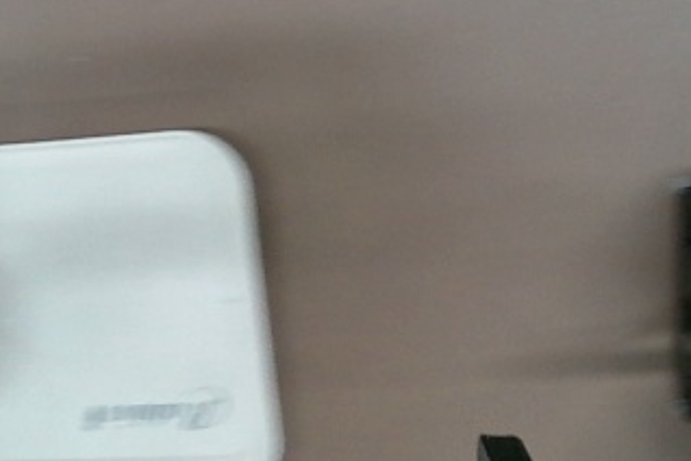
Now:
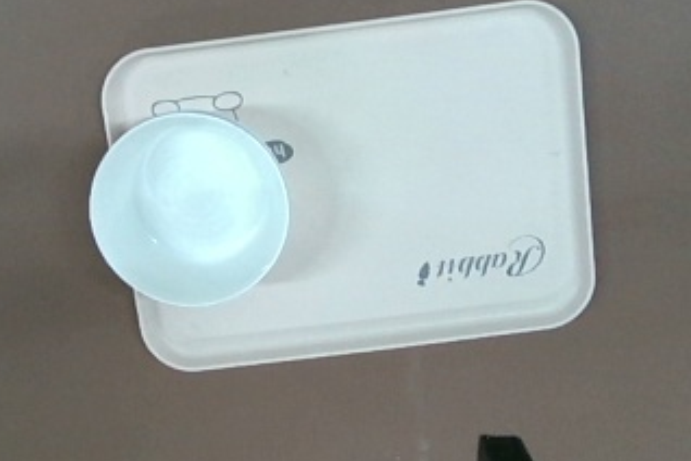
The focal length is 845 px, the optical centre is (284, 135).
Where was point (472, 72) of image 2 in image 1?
[135, 205]
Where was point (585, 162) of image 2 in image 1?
[270, 313]
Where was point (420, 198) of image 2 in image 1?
[85, 339]
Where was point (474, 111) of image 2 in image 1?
[140, 249]
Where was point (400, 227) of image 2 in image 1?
[66, 367]
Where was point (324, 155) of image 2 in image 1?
out of view
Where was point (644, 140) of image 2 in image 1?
[340, 292]
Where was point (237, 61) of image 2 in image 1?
out of view
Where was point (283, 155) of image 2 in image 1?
out of view
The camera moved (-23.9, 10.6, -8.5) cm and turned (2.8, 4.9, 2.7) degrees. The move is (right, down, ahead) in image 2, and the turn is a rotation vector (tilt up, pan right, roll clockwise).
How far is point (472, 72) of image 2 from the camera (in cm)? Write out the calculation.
Match in image 1: (135, 205)
Lens distortion: small
Without the rotation = (135, 205) rotated by (-2.8, -4.9, -2.7) degrees = (63, 257)
Parallax in x = 63 - 472 = -409 px
Pixels from centre = 63 - 284 = -221 px
Depth = (focal length * move right - pixels from centre * move ahead) / parallax = (845 * (-23.9) - (-221) * (-8.5)) / (-409) = (-20195.5 - 1878.5) / (-409) = -22074 / (-409) = 54.0 cm
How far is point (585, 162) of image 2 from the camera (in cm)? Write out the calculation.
Match in image 1: (270, 313)
Lens distortion: small
Without the rotation = (270, 313) rotated by (-2.8, -4.9, -2.7) degrees = (206, 360)
Parallax in x = 206 - 585 = -379 px
Pixels from centre = 206 - 284 = -78 px
Depth = (focal length * move right - pixels from centre * move ahead) / parallax = (845 * (-23.9) - (-78) * (-8.5)) / (-379) = (-20195.5 - 663) / (-379) = -20858.5 / (-379) = 55.0 cm
